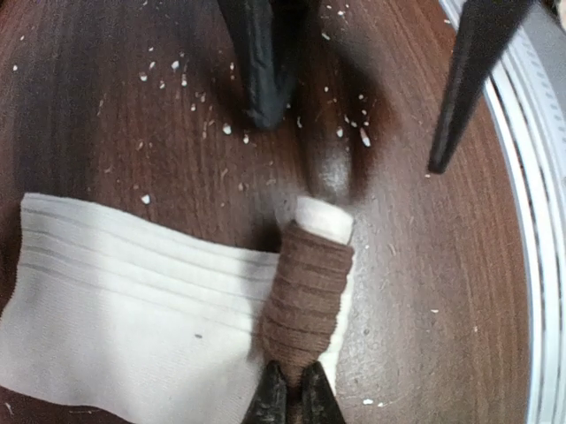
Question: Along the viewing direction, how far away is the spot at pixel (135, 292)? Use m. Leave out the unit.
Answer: 0.10

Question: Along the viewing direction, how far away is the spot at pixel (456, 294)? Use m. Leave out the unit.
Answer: 0.13

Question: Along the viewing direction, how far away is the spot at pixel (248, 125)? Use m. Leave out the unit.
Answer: 0.12

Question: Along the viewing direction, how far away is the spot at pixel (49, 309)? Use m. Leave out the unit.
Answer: 0.09

